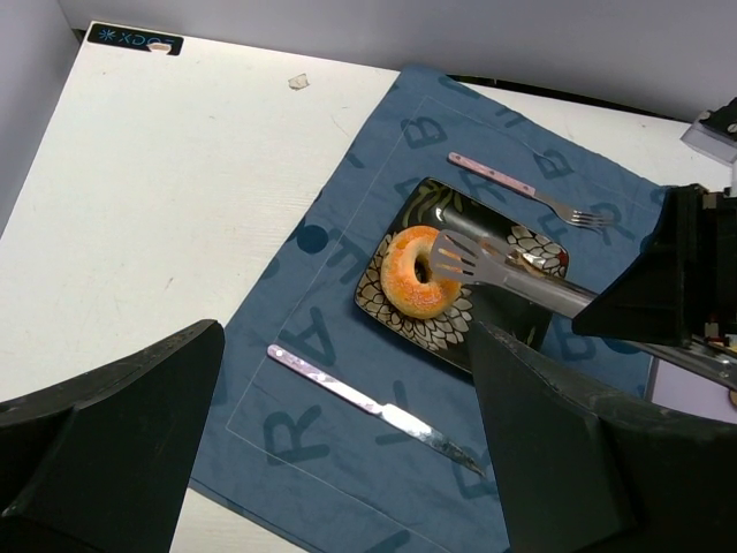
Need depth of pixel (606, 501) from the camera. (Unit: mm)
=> 66
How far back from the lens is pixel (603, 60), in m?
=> 0.613
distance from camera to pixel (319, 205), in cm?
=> 50.7
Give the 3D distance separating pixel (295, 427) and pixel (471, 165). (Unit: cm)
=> 37.5
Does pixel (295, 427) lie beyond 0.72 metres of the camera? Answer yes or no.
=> no
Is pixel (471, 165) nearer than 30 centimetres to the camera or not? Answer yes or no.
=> no
